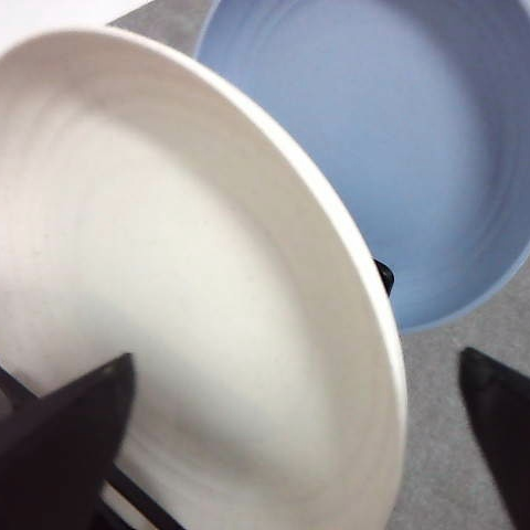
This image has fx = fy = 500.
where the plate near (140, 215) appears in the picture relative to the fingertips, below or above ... Above.
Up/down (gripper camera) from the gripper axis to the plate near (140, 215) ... Up.
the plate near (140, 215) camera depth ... 7 in.
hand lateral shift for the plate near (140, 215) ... Left: 2 in.
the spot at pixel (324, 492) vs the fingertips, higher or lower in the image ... Lower.
